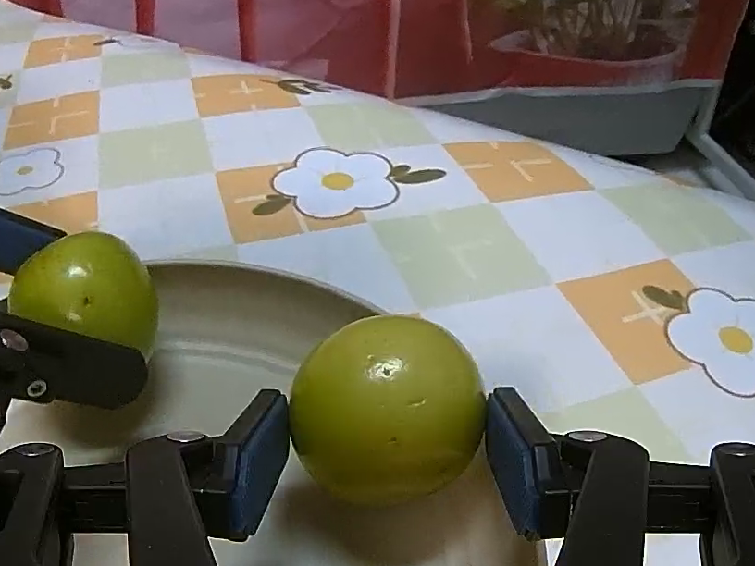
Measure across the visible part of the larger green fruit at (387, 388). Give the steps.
Physical size ≈ 3.9 cm
Edges: (387, 315), (387, 504)
Size in the image = 504 - 315 = 189 px
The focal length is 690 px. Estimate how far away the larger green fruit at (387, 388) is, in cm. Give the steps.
Depth = focal length * physical size / size in the image = 690 * 3.9 / 189 = 14.2 cm
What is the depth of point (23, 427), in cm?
18.7
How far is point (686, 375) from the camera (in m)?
0.220
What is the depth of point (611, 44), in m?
0.986
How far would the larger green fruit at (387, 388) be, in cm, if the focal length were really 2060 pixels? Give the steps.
Depth = focal length * physical size / size in the image = 2060 * 3.9 / 189 = 42.5 cm
